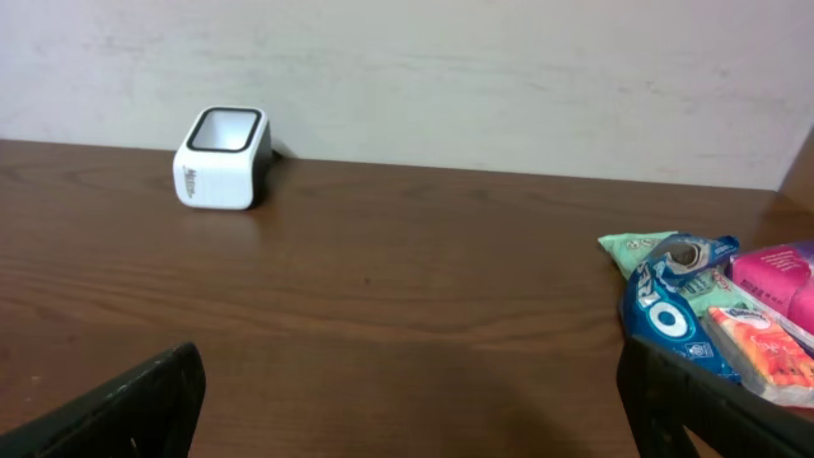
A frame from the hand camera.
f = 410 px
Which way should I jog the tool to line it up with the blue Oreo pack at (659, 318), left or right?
right
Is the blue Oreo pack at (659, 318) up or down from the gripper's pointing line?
down
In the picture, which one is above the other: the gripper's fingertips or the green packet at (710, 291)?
the green packet at (710, 291)
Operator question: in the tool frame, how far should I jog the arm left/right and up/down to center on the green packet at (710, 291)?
right by 261 mm and down by 124 mm
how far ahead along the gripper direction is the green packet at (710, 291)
225 mm
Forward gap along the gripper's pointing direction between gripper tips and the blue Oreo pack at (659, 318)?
184 mm
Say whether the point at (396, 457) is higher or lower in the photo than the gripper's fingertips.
lower
